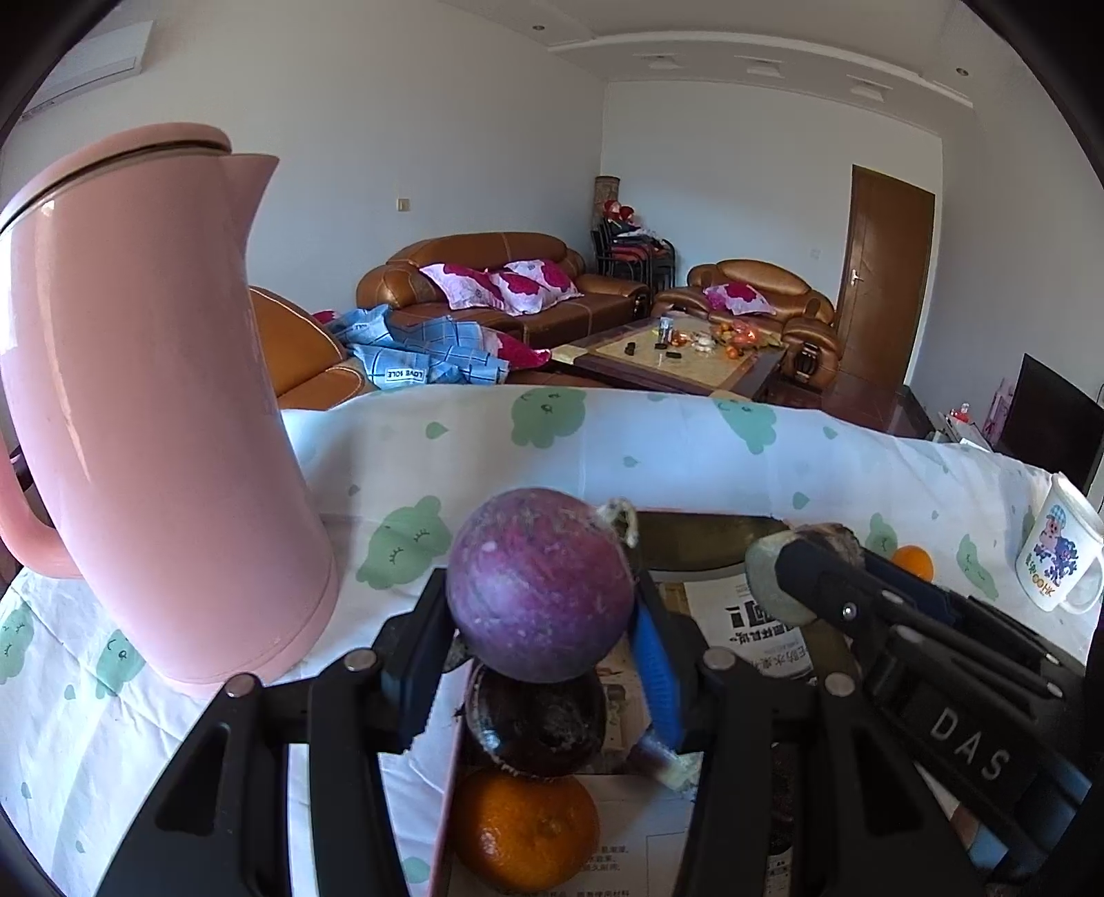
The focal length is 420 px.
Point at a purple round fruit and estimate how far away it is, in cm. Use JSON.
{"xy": [538, 571], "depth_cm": 8.7}
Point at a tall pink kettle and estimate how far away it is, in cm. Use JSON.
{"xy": [185, 540], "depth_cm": 11.7}
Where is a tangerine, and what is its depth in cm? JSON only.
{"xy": [523, 835], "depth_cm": 8.4}
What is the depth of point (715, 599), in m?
0.205
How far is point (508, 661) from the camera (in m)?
0.088
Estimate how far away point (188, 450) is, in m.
0.112
